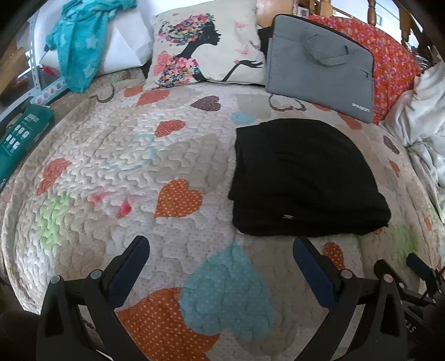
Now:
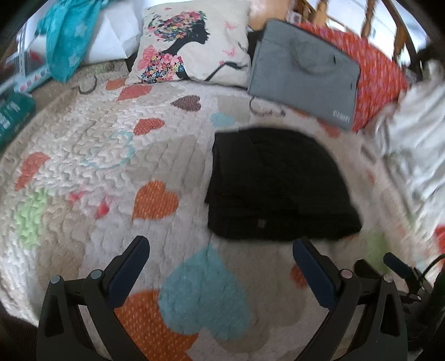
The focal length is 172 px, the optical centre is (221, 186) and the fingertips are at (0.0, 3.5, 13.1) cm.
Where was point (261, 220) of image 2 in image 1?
[287, 215]
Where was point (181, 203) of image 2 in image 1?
[205, 200]
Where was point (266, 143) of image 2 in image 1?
[287, 136]
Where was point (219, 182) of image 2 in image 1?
[242, 177]
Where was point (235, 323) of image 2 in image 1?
[259, 324]
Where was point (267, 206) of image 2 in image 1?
[292, 200]
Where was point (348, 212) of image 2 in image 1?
[374, 205]
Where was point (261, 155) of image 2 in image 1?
[283, 149]
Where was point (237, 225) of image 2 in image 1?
[262, 219]
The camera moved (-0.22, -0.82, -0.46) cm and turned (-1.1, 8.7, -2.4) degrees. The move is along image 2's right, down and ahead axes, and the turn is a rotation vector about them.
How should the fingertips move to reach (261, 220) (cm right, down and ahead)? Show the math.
Same point in image 1: (287, 215)
Lens distortion: small
Corrected for the turn = (287, 215) rotated by (1.1, -8.7, 2.4) degrees = (257, 212)
Shift in y = 212 - 220 = -8 px, too small to triangulate
Estimated depth ≈ 16.0 cm
Right of the camera = (x - centre x) * depth / focal length = (261 - 221) * 16.0 / 172 = 3.7 cm
Down from the camera = (y - centre y) * depth / focal length = (220 - 186) * 16.0 / 172 = 3.2 cm
From the fingertips = (right, down, depth) - fingertips = (3.7, 3.2, 16.0) - (0.0, 3.5, 13.1) = (3.7, -0.3, 2.9) cm
Between the fingers? no
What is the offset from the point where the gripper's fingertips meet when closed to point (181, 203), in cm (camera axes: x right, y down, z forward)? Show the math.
Same point in image 1: (205, 200)
Lens distortion: small
Corrected for the turn = (205, 200) rotated by (1.1, -8.7, 2.4) degrees = (178, 196)
Shift in y = 196 - 203 = -7 px, too small to triangulate
Estimated depth ≈ 19.2 cm
Right of the camera = (x - centre x) * depth / focal length = (181 - 221) * 19.2 / 172 = -4.5 cm
Down from the camera = (y - centre y) * depth / focal length = (203 - 186) * 19.2 / 172 = 1.9 cm
From the fingertips = (right, down, depth) - fingertips = (-4.5, 1.9, 19.2) - (0.0, 3.5, 13.1) = (-4.5, -1.6, 6.1) cm
Between the fingers? no
